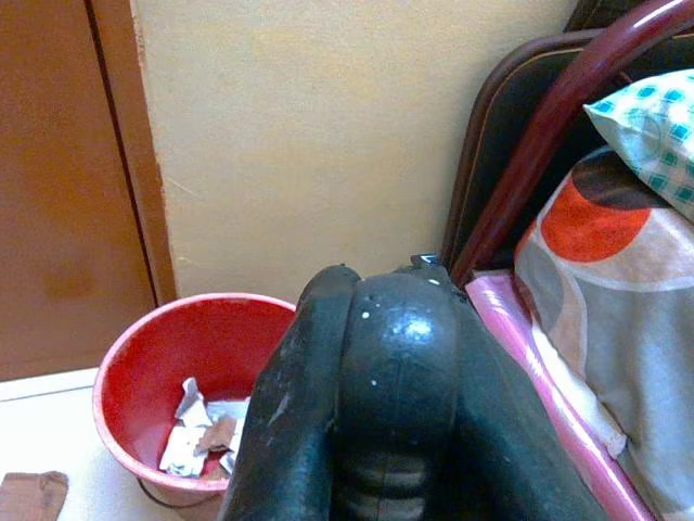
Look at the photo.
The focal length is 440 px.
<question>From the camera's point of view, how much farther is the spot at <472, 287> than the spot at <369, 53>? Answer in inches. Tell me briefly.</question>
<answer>6.7 in, approximately.</answer>
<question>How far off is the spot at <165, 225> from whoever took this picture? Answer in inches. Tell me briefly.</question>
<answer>Its depth is about 24.2 in.</answer>
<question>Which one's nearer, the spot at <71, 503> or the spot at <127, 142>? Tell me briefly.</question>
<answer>The spot at <127, 142> is nearer the lens.</answer>
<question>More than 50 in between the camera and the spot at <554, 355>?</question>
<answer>no</answer>
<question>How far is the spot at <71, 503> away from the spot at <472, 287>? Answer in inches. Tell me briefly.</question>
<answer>I get 27.2 in.</answer>
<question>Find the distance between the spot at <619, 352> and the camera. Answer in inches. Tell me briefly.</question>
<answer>About 19.1 in from the camera.</answer>
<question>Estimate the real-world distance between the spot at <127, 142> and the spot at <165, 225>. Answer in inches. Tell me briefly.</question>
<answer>That's roughly 5.2 in.</answer>
